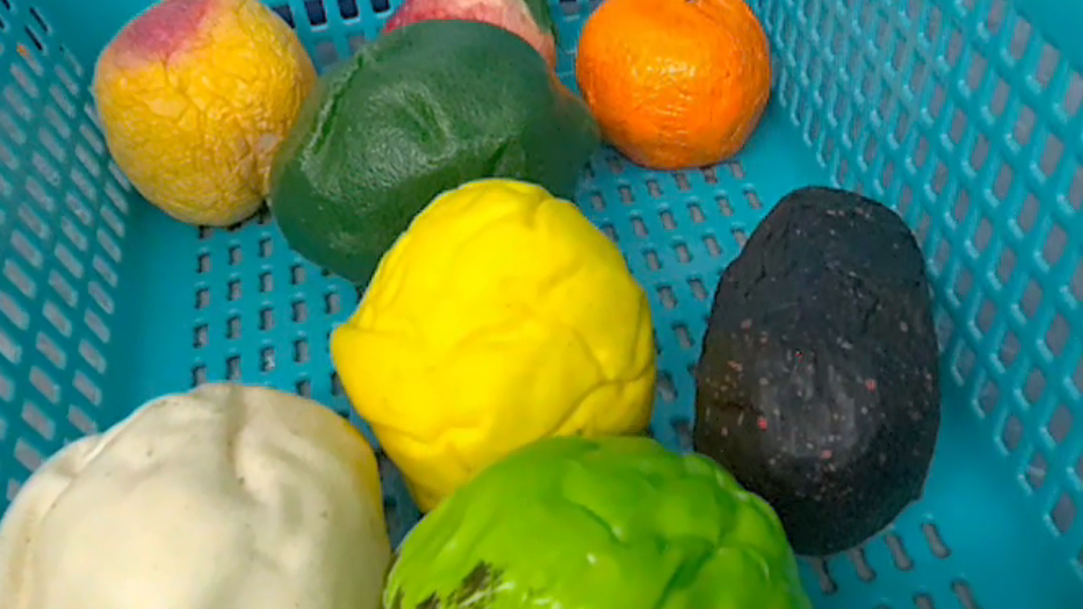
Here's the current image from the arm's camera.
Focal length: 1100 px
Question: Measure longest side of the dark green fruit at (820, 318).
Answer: 69 mm.

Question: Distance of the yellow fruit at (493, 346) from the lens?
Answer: 200 mm.

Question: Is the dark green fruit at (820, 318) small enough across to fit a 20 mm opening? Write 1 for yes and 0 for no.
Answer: 0

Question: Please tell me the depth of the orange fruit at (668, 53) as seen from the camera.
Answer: 304 mm.

